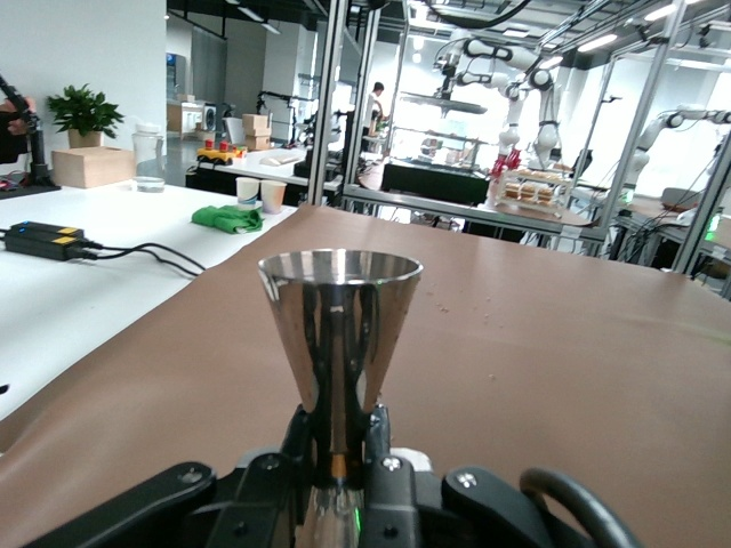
**From the camera, how far is the jigger at (338, 341)? Answer in a sentence.**
In camera coordinates, the jigger at (338, 341) has a depth of 123 mm.

**I'm trying to figure out how much farther back the spot at pixel (663, 409) is than the spot at pixel (535, 435). Any idea? Answer in a sentence.**
Seen from the camera, the spot at pixel (663, 409) lies further off than the spot at pixel (535, 435) by about 93 mm.

**Would you say the spot at pixel (374, 422) sits under 60 mm away from the camera? Yes or no?**
no

**I need to know: is the spot at pixel (31, 160) nearer the camera than the spot at pixel (88, 470) is? Yes or no?**
no

**From the camera, how far is the spot at pixel (475, 488)? Answer in a sentence.**
Measured from the camera, the spot at pixel (475, 488) is 107 mm away.

**depth from camera for the spot at pixel (13, 380)
Answer in a sentence.**
The distance between the camera and the spot at pixel (13, 380) comes out to 437 mm.

**Now find how far the jigger at (338, 341) is from the spot at pixel (31, 160). Answer in a sentence.**
The 3D distance between the spot at pixel (31, 160) and the jigger at (338, 341) comes to 1356 mm.

